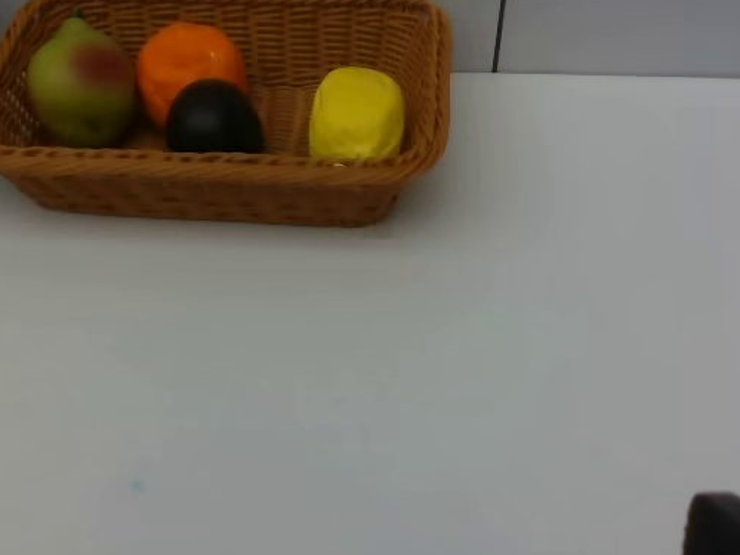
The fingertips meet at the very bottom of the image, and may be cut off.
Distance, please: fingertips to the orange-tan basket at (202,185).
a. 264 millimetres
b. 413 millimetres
b. 413 millimetres
